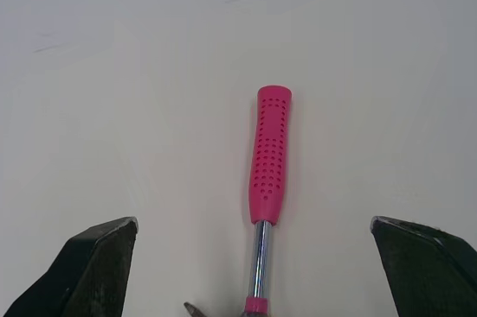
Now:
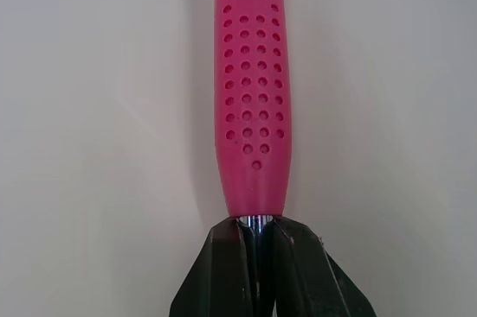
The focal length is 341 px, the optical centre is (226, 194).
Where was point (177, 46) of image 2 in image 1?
[304, 137]
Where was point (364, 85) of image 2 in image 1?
[407, 162]
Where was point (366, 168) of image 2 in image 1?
[409, 204]
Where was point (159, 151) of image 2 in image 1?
[293, 188]
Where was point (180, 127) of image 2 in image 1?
[305, 177]
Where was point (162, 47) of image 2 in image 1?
[295, 137]
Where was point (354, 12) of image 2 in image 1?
[400, 126]
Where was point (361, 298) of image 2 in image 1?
on the gripper
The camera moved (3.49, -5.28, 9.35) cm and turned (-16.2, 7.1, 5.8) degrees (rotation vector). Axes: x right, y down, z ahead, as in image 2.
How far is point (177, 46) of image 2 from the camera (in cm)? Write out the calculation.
Match in image 1: (304, 137)
Lens distortion: small
With the camera's turn undone = (304, 137) rotated by (16.2, -7.1, -5.8) degrees = (254, 26)
Disparity in x = 254 - 177 = 77 px
Pixels from centre = 254 - 226 = 28 px
Depth = (focal length · move right - pixels from centre · move ahead) / disparity = (341 · 3.49 - 28 · 9.35) / 77 = (1190.09 - 261.8) / 77 = 928.29 / 77 = 12.1 cm
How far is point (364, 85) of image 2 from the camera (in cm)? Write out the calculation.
Match in image 1: (407, 162)
Lens distortion: small
With the camera's turn undone = (407, 162) rotated by (16.2, -7.1, -5.8) degrees = (358, 47)
Disparity in y = 47 - 85 = -38 px
Pixels from centre = 47 - 194 = -147 px
Depth = (focal length · move down - pixels from centre · move ahead) / disparity = (341 · (-5.28) - (-147) · 9.35) / (-38) = (-1800.48 - (-1374.45)) / (-38) = -426.03 / (-38) = 11.2 cm
